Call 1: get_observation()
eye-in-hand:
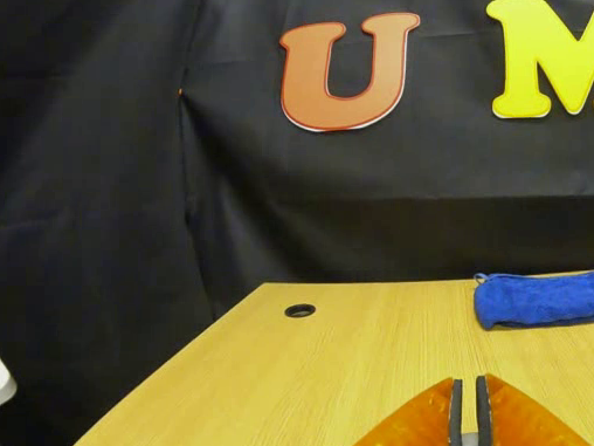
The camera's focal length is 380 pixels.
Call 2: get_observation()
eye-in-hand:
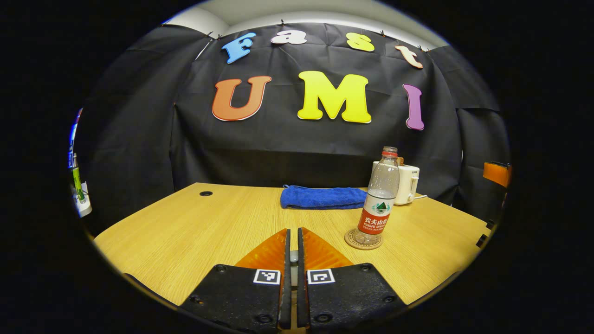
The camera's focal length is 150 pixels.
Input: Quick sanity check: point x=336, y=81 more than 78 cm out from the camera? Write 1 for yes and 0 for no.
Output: 0
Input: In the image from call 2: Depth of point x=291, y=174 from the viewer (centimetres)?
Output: Roughly 63.9 cm.
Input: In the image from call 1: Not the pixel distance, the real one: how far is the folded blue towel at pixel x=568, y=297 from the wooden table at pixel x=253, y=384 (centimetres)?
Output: 45.9 cm
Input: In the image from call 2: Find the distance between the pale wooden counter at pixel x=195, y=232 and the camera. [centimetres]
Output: Approximately 24.3 cm.
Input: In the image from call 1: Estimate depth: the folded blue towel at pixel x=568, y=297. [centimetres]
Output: Around 42.4 cm.
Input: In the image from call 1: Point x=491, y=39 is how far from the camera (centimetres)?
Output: That's 55.6 cm.
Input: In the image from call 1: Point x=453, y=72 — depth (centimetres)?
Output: It's about 60.3 cm away.
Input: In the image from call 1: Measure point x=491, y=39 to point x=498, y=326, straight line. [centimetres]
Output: My estimate is 58.5 cm.
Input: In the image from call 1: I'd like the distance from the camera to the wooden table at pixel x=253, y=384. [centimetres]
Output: It's about 40.8 cm away.
